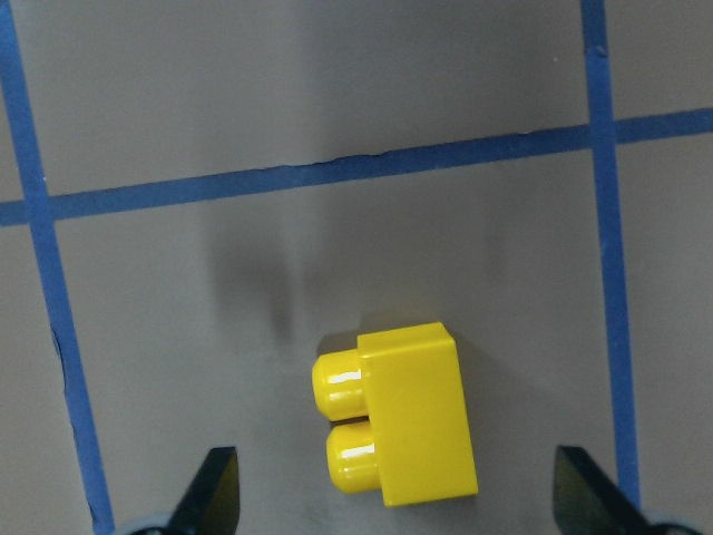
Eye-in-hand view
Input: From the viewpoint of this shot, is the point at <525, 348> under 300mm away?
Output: Yep
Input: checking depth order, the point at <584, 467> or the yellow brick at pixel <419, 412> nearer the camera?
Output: Looks like the point at <584, 467>.
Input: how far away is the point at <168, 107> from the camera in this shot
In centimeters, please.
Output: Approximately 21.0cm.
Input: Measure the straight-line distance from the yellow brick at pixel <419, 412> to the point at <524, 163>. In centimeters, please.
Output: I get 11.0cm.
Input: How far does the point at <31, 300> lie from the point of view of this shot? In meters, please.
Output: It's about 0.219m away.
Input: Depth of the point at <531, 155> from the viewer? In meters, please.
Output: Estimated at 0.215m.
